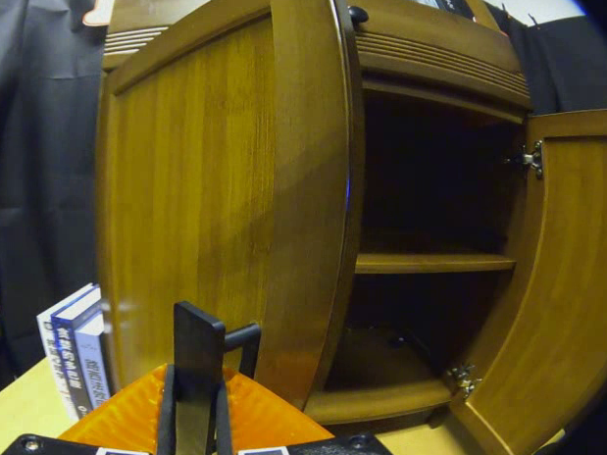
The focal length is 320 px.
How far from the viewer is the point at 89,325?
1.025 ft

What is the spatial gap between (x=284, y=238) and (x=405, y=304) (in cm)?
70.7

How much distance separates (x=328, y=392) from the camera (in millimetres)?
469

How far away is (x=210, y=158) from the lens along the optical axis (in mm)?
173

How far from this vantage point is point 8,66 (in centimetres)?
34.4

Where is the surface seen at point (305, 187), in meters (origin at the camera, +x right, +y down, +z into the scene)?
(0.001, -0.018, 0.128)

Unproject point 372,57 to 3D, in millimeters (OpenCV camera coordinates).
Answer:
(86, -189, 274)

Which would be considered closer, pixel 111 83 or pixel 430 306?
pixel 111 83

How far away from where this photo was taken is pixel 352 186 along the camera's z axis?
0.401ft

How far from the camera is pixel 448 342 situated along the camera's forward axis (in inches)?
21.28

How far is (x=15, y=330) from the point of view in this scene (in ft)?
1.522

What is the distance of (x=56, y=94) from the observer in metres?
0.469

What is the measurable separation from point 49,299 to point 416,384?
82.8cm

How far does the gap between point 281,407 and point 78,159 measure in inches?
26.38

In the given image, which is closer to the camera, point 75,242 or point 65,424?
point 65,424

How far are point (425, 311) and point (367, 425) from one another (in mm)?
332

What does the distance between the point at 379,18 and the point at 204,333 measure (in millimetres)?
383

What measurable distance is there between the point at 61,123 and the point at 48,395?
2.145ft

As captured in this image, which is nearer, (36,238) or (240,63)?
(240,63)

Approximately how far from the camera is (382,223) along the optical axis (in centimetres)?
63.6

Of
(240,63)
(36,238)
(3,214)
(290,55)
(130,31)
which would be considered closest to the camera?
(290,55)

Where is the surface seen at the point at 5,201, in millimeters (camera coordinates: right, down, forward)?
(-586, -61, 415)

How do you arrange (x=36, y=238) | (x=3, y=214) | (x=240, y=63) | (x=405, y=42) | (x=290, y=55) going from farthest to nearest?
1. (x=36, y=238)
2. (x=3, y=214)
3. (x=405, y=42)
4. (x=240, y=63)
5. (x=290, y=55)
